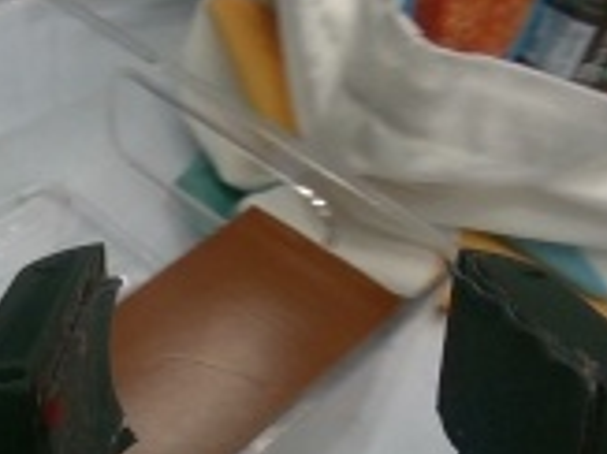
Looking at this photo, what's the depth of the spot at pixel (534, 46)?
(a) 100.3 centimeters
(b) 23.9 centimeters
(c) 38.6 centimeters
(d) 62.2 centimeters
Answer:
(c) 38.6 centimeters
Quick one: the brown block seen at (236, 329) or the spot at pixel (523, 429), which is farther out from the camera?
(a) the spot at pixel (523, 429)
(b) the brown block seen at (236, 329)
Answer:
(b) the brown block seen at (236, 329)
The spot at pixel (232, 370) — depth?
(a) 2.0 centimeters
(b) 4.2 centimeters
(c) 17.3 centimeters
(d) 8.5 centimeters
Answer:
(c) 17.3 centimeters
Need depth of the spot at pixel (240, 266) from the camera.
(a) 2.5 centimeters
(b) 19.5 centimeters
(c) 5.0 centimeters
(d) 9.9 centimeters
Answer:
(b) 19.5 centimeters
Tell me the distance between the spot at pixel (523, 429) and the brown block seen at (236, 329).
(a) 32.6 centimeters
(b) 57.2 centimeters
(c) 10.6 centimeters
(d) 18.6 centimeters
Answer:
(c) 10.6 centimeters
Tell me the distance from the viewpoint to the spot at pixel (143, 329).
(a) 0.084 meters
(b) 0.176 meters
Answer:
(b) 0.176 meters
